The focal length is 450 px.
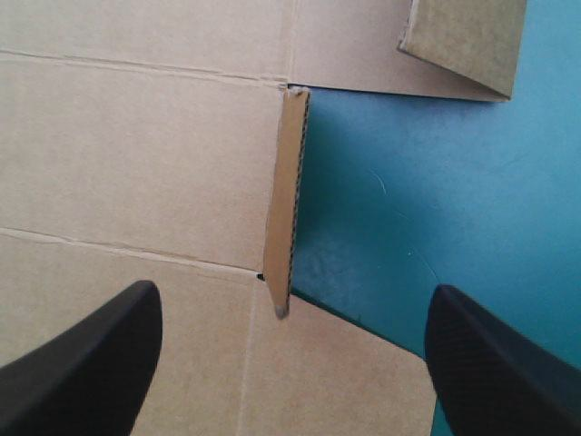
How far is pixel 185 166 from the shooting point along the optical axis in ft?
0.80

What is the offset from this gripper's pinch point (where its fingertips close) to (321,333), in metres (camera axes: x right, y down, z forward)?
(0.016, 0.040, 0.114)

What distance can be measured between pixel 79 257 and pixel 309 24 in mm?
180

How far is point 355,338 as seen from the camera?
0.767 feet

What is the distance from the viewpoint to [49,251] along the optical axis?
0.26 meters

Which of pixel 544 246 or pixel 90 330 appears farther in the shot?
pixel 544 246

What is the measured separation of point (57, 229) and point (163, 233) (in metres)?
0.06

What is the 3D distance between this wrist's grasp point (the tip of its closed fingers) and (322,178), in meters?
0.12

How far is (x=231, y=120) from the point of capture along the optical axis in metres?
0.24

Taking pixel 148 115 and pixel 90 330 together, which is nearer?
pixel 90 330

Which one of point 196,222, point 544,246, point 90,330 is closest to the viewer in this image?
point 90,330

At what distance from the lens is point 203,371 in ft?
0.82

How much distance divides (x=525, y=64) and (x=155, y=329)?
0.643 feet

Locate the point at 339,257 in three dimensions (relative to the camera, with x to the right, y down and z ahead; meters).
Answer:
(0.026, 0.031, 0.232)

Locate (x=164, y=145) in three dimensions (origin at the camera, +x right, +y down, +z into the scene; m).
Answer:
(-0.067, -0.028, 0.243)

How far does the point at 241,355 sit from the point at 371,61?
0.17 metres

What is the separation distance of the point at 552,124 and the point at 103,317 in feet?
0.67

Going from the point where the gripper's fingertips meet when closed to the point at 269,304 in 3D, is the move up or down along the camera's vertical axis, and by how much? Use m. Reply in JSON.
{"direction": "down", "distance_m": 0.026}

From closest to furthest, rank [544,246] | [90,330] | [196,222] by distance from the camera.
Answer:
[90,330] < [544,246] < [196,222]

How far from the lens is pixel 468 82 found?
21.4cm

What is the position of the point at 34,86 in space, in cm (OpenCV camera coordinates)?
(-14.4, -6.2, 25.6)

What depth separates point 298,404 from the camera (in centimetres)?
24.2

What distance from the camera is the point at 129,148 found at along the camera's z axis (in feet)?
0.81

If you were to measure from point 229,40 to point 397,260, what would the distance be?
0.14 meters

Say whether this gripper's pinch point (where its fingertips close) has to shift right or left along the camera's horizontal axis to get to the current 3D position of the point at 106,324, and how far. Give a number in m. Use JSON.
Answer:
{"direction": "left", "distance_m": 0.039}

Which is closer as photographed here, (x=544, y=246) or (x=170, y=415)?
(x=544, y=246)

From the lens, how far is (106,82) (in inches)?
9.73
